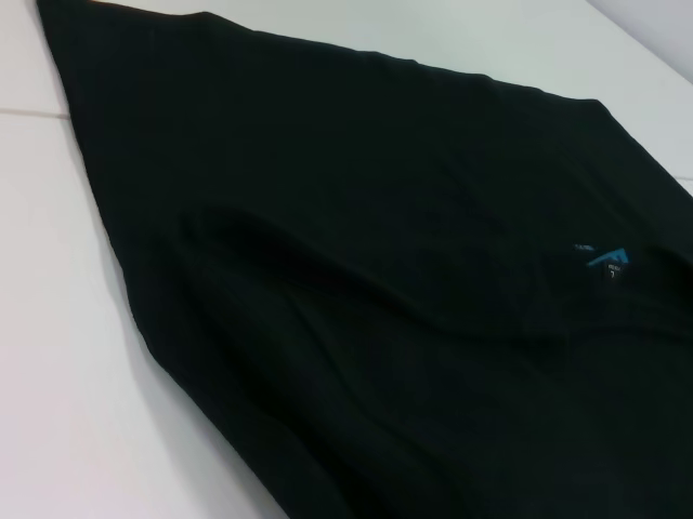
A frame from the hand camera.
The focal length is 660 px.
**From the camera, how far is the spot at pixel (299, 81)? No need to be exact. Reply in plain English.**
Somewhere near 44 centimeters.

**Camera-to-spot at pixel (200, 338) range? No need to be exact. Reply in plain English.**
Roughly 25 centimeters.

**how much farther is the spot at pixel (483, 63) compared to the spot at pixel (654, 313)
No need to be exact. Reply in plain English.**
23 centimeters, approximately.

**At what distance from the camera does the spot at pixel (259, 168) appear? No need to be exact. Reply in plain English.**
It's roughly 34 centimeters from the lens.

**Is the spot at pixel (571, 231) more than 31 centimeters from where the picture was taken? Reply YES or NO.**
YES

